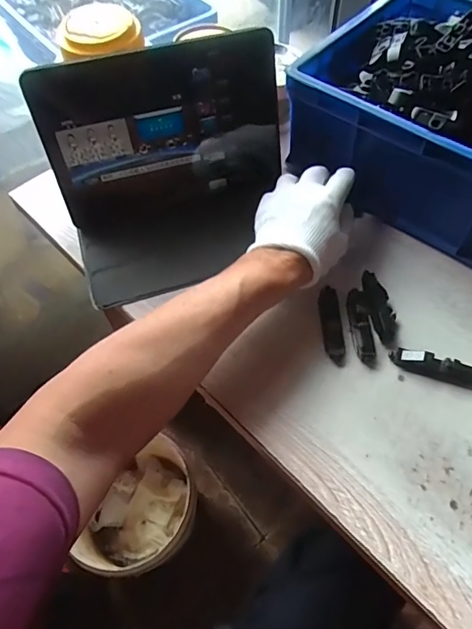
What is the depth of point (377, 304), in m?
0.46
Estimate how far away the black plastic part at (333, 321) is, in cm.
45.4
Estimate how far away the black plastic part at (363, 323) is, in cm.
45.2
